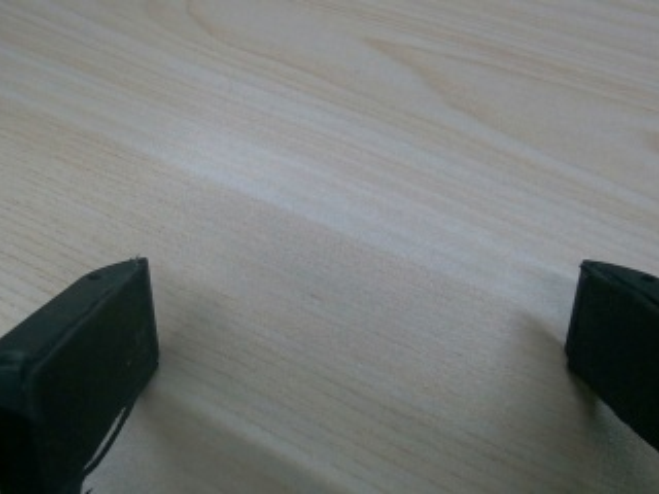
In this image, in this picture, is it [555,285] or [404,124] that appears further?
[404,124]

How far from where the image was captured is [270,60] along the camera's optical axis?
141mm

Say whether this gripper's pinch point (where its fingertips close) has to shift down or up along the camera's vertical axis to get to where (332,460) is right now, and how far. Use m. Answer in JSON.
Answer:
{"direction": "down", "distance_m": 0.033}

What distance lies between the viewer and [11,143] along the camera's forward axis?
123 mm

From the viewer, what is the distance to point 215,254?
10.8cm

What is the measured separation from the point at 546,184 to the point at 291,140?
0.070m

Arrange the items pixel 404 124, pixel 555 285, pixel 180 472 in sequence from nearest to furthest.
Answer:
pixel 180 472 < pixel 555 285 < pixel 404 124

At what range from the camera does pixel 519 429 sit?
9.1 centimetres

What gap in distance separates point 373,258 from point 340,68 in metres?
0.066

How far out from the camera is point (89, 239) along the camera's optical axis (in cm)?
10.9

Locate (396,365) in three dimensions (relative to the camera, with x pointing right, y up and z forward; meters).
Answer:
(0.014, -0.026, 0.097)

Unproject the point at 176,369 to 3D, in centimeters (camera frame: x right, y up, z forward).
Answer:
(-3.3, -2.6, 9.5)

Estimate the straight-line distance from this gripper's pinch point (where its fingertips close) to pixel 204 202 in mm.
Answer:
44

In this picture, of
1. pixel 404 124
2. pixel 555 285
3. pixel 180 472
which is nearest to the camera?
pixel 180 472

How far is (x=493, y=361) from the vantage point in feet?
0.321

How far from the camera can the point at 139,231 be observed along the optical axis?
111 mm

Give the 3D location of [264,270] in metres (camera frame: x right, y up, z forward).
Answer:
(-0.016, -0.006, 0.107)

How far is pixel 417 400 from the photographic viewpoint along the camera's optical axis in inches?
3.68

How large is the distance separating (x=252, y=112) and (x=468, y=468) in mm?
106

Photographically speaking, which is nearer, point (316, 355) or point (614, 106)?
point (316, 355)

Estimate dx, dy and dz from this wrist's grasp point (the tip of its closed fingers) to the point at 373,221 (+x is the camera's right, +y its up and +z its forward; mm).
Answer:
(5, 15, 1)

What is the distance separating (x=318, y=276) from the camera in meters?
0.106

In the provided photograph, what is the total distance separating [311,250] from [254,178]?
0.027 meters

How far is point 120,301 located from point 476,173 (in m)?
0.094

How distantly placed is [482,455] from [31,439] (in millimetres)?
78

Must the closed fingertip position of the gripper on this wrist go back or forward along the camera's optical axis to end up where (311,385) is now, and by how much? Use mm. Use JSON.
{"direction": "back", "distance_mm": 18}

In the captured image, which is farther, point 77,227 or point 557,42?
point 557,42
